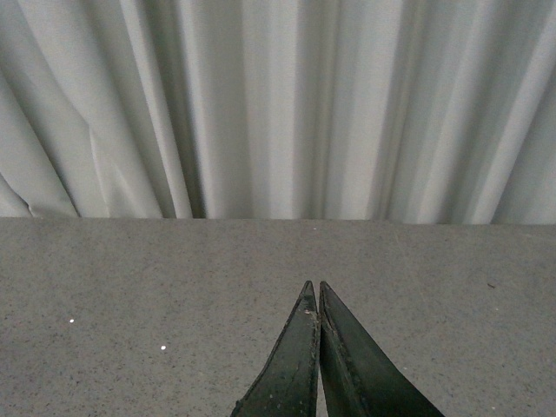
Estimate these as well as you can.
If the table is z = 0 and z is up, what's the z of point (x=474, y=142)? 0.134 m
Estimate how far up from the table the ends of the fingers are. 0.275 m
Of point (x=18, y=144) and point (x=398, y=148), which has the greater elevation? Point (x=18, y=144)
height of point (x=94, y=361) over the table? 0.000 m
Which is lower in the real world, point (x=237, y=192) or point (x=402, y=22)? Point (x=237, y=192)
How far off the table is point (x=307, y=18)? 0.319 m
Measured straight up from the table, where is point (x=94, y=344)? 0.000 m
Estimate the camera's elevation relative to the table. 0.348 m
